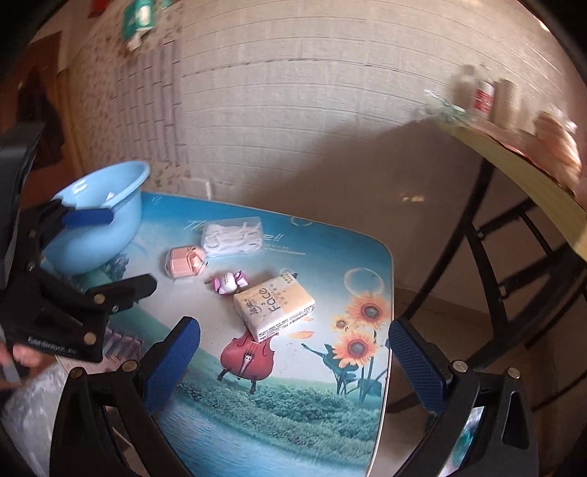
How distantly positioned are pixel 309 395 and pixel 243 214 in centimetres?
28.3

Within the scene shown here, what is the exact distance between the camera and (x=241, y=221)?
11.65 inches

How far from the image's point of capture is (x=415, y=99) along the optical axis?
0.443 meters

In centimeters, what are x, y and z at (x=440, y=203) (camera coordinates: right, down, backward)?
(46.7, -15.5, -59.6)

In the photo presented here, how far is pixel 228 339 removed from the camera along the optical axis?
0.189 m

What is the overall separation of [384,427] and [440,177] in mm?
798

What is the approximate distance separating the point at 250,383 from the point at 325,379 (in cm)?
6.3

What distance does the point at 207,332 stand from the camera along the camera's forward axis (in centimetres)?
19.1

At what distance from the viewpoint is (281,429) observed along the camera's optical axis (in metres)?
0.130

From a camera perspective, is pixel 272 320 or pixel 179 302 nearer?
pixel 272 320

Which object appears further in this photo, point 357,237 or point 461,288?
point 461,288

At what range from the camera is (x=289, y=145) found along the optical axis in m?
0.679

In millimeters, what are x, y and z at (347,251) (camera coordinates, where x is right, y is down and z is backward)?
(72, -1, -298)

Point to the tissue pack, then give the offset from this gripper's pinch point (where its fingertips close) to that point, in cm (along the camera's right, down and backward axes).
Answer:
(275,306), offset (-1.8, 1.2, -6.7)

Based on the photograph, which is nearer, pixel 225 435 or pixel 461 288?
pixel 225 435

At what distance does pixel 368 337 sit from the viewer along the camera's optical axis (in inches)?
7.83

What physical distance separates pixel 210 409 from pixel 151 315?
0.387 feet

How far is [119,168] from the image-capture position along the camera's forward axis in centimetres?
31.0
